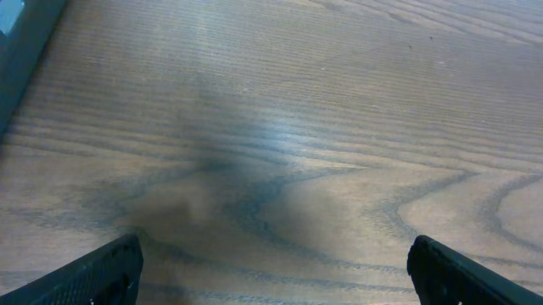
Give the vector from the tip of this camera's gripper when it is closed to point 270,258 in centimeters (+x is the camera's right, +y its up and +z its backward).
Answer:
(-0.1, -3.5, -8.5)

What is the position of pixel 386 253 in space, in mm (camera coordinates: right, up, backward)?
(82, -73, -199)

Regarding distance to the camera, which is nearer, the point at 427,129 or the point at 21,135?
the point at 21,135

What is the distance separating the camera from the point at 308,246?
0.189 metres

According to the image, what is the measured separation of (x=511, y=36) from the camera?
13.64 inches

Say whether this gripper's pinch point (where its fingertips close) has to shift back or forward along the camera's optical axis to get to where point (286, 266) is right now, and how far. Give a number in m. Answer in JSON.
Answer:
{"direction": "forward", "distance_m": 0.085}

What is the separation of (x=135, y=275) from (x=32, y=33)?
0.641 ft

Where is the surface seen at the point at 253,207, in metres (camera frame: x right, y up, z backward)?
(-0.014, -0.038, -0.191)

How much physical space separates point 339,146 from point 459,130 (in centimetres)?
13.1

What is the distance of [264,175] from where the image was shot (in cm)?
20.2

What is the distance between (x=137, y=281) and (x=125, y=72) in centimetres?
17.0

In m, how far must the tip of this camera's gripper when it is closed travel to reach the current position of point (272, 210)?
0.098

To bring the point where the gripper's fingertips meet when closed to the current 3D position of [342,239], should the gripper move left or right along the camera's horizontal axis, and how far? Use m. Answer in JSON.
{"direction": "right", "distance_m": 0.050}

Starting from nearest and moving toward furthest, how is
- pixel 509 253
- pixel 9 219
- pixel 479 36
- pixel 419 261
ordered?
pixel 419 261, pixel 9 219, pixel 509 253, pixel 479 36

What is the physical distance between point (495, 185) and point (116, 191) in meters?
0.308

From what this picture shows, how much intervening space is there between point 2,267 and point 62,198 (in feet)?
0.140

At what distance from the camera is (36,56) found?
7.70 inches

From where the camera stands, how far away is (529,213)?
24.1 cm

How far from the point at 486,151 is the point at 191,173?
0.269 meters

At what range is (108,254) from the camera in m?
0.079

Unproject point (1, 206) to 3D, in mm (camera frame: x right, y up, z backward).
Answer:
(-159, -31, -159)

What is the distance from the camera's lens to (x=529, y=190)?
0.828ft

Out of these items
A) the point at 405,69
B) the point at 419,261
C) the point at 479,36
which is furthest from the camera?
the point at 479,36

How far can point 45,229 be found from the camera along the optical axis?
0.522 feet

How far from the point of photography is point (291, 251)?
0.606 feet

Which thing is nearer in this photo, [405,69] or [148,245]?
[148,245]

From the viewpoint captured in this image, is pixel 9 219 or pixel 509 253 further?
pixel 509 253
